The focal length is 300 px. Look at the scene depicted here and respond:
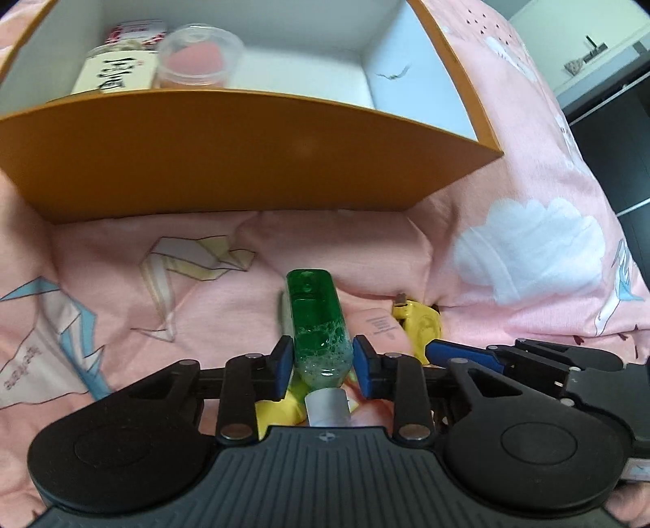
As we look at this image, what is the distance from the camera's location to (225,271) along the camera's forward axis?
19.8 cm

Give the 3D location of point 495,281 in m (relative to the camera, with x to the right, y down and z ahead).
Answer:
(0.148, 0.008, 0.237)

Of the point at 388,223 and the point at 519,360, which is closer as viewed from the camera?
the point at 519,360

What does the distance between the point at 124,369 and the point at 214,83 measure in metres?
0.20

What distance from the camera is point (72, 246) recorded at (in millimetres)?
146

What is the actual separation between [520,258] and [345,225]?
0.510 ft

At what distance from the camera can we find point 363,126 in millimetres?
130

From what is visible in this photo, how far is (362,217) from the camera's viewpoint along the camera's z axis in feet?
0.81

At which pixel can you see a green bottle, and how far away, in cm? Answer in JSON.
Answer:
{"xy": [317, 321], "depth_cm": 16.0}

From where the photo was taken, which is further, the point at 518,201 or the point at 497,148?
the point at 518,201

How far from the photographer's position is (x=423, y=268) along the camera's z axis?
0.831 feet

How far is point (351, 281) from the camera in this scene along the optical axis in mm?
222

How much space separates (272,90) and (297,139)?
0.494ft

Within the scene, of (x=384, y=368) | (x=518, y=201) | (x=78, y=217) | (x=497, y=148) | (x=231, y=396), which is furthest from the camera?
(x=518, y=201)

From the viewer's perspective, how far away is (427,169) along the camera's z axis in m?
0.19

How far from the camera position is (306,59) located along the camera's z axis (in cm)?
26.2

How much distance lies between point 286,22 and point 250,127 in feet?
0.77

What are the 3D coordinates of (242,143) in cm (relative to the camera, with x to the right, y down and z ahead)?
(-3.9, -5.9, 12.8)
